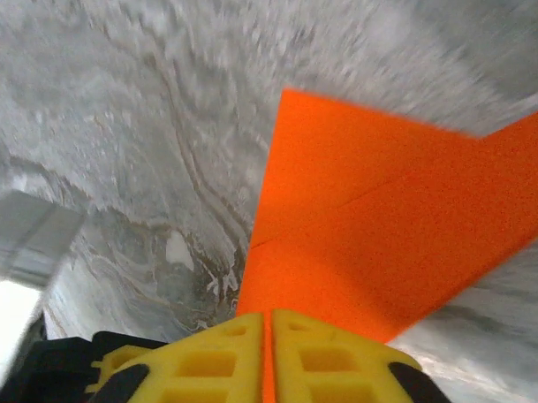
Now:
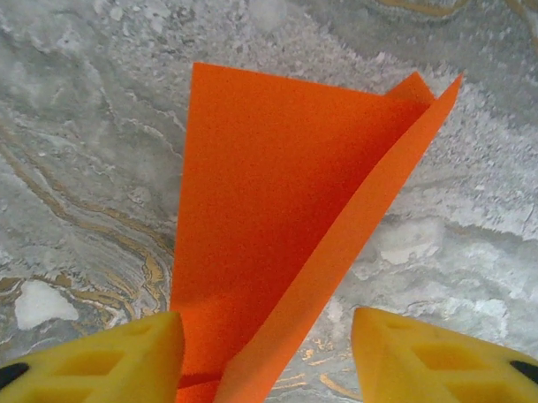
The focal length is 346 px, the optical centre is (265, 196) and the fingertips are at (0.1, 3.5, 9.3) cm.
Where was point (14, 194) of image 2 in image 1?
[178, 167]
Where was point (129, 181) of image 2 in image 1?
[239, 180]
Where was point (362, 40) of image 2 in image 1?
[507, 75]
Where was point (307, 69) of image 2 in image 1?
[418, 104]
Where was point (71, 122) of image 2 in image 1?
[214, 123]
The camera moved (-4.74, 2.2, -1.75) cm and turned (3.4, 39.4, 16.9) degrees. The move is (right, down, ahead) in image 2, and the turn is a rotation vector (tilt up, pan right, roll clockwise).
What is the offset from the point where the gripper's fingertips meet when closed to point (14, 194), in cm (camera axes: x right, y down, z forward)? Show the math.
Match in image 1: (178, 167)
Lens distortion: small
Corrected for the turn = (178, 167) rotated by (-3.4, -39.4, -16.9) degrees = (-203, 271)
Parallax in x = -203 − 14 = -217 px
Pixels from centre = -203 − 265 = -468 px
Depth = (focal length × move right − pixels from centre × move ahead) ÷ parallax = (346 × (-4.74) − (-468) × (-1.75)) ÷ (-217) = (-1640.04 − 819) ÷ (-217) = -2459.04 ÷ (-217) = 11.3 cm
Right of the camera = (x − centre x) × depth ÷ focal length = (14 − 265) × 11.3 ÷ 346 = -8.2 cm
Down from the camera = (y − centre y) × depth ÷ focal length = (194 − 196) × 11.3 ÷ 346 = -0.1 cm
From the fingertips = (right, down, depth) − fingertips = (-8.2, -0.1, 11.3) − (0.1, 3.5, 9.3) = (-8.3, -3.6, 2.0) cm
Is that point where the fingertips would close? no
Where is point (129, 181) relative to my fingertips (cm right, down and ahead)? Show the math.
Match in image 1: (239, 180)
Lens distortion: small
Corrected for the turn = (239, 180) rotated by (-3.4, -39.4, -16.9) degrees = (-63, 256)
Parallax in x = -63 − 129 = -192 px
Pixels from centre = -63 − 265 = -328 px
Depth = (focal length × move right − pixels from centre × move ahead) ÷ parallax = (346 × (-4.74) − (-328) × (-1.75)) ÷ (-192) = (-1640.04 − 574) ÷ (-192) = -2214.04 ÷ (-192) = 11.5 cm
Right of the camera = (x − centre x) × depth ÷ focal length = (129 − 265) × 11.5 ÷ 346 = -4.5 cm
Down from the camera = (y − centre y) × depth ÷ focal length = (181 − 196) × 11.5 ÷ 346 = -0.5 cm
From the fingertips = (right, down, depth) − fingertips = (-4.5, -0.5, 11.5) − (0.1, 3.5, 9.3) = (-4.6, -4.0, 2.2) cm
Is that point where the fingertips would close? no
